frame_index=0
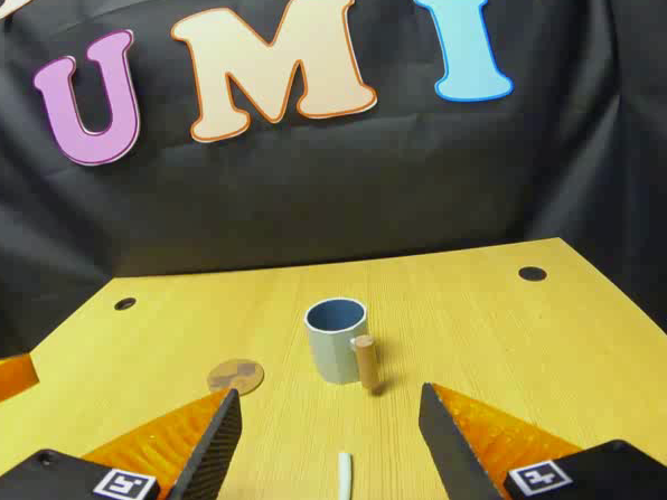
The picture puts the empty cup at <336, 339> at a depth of 16 inches.
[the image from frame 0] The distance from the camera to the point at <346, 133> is 27 inches.
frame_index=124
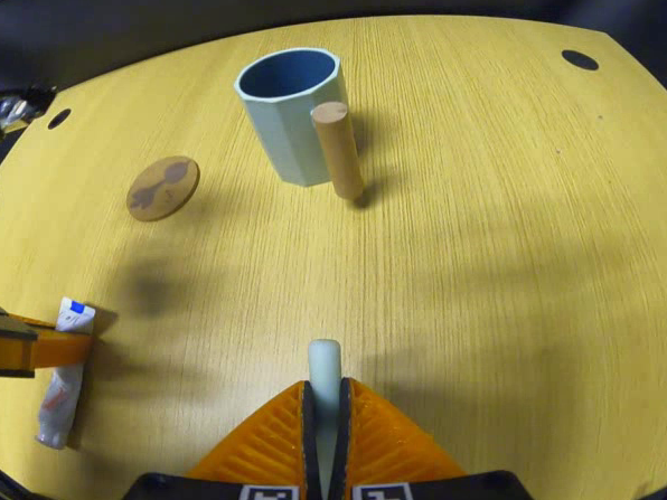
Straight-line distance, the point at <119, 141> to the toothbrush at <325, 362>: 17 inches.
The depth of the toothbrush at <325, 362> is 6 inches.
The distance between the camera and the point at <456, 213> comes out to 10 inches.
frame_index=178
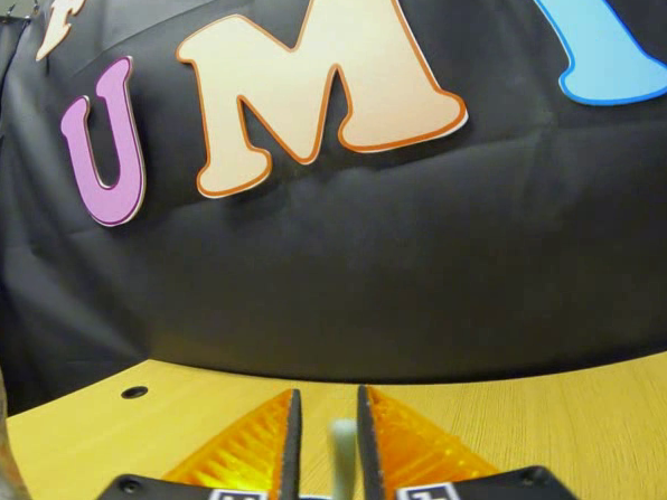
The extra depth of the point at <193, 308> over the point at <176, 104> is 3 inches.
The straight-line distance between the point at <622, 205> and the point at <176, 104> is 26 inches.
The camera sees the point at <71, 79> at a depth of 22 inches.
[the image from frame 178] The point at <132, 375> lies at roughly 24 inches from the camera.
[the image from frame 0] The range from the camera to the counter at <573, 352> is 15 inches.
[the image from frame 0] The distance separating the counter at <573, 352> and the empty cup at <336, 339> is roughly 13 inches.
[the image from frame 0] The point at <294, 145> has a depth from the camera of 27 inches.
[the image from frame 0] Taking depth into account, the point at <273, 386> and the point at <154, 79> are 27 inches apart.
